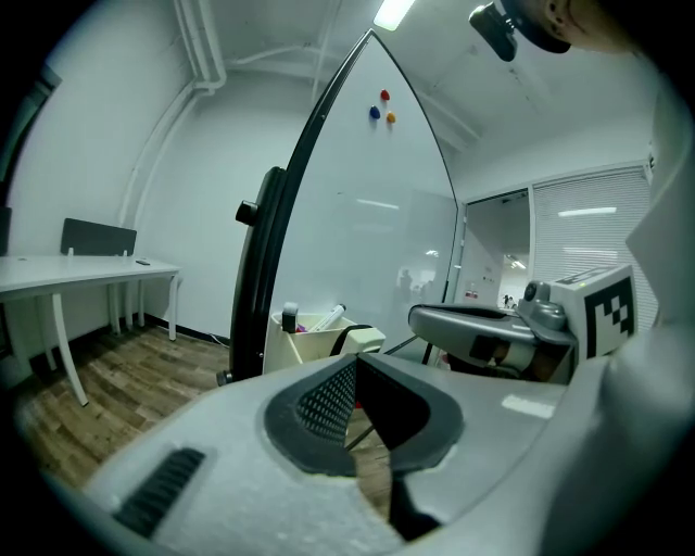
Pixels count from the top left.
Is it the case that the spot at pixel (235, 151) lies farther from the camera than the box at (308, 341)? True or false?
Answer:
true
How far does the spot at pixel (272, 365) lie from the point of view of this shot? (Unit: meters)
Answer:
0.172 m
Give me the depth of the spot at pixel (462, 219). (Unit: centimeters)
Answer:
201.5 cm
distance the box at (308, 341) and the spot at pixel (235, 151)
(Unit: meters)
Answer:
2.000 m
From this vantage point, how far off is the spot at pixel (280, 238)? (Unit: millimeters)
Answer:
181 mm
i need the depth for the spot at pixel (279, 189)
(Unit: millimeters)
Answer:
160 mm
